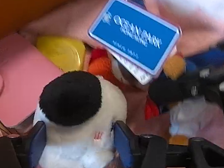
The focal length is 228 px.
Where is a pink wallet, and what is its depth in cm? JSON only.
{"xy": [14, 79], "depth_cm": 20.7}
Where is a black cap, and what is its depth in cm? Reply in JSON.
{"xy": [79, 113], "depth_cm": 13.4}
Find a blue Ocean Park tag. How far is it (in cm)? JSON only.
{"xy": [133, 33], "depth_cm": 16.0}
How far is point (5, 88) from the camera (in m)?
0.20
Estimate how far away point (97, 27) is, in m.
0.17
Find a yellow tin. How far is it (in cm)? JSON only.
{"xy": [62, 50], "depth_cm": 23.4}
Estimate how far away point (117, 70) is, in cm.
18.5
